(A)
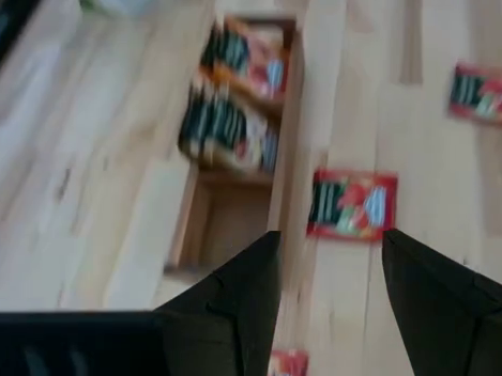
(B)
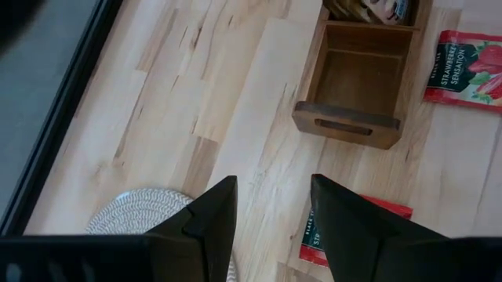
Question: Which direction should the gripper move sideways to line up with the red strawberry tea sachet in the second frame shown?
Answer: Right.

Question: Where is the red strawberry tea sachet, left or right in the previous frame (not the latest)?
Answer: Right.

